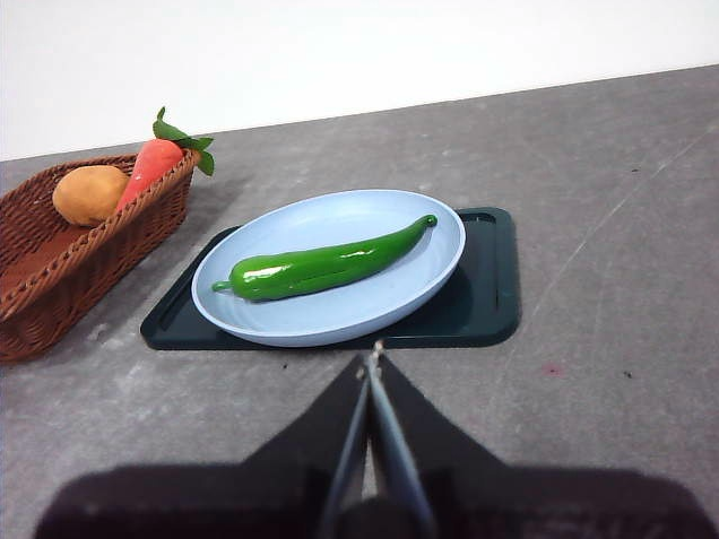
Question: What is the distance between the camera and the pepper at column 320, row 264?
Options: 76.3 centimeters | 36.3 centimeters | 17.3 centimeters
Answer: 36.3 centimeters

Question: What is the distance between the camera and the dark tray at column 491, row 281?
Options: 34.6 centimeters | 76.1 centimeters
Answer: 34.6 centimeters

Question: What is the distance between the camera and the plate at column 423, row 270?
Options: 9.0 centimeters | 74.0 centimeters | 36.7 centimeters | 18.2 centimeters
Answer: 36.7 centimeters

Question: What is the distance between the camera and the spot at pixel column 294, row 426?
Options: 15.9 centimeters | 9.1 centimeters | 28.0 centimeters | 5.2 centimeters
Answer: 9.1 centimeters

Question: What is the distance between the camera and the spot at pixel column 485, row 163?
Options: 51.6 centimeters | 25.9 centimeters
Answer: 51.6 centimeters

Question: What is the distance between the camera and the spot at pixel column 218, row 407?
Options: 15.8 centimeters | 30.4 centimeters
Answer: 30.4 centimeters

